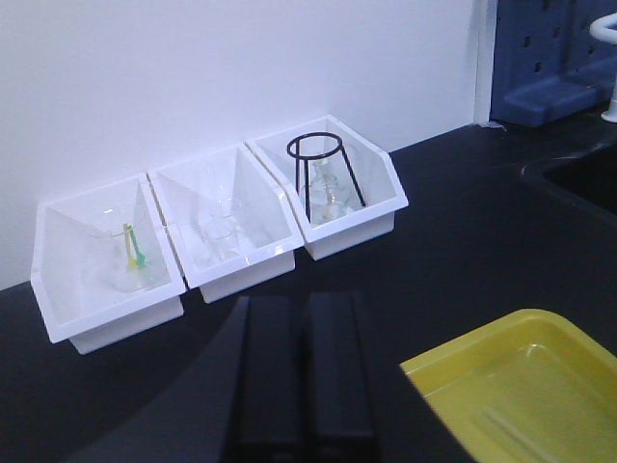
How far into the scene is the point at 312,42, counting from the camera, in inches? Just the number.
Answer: 30
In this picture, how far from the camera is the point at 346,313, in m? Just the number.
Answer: 0.10
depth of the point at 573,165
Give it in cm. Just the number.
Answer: 79
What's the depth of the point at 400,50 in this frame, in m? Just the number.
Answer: 0.82
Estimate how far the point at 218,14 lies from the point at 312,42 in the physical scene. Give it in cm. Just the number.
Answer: 16
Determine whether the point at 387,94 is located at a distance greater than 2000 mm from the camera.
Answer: nope
